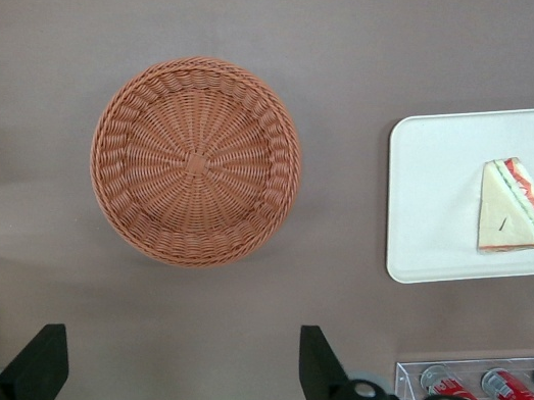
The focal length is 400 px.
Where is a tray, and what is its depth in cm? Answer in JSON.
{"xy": [433, 199], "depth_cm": 61.9}
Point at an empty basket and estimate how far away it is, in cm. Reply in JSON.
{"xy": [195, 161], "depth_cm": 59.2}
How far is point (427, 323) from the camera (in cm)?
66.3
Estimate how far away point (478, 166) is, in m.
0.609
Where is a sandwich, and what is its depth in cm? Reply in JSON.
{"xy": [506, 207], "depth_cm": 57.5}
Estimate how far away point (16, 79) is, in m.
0.577
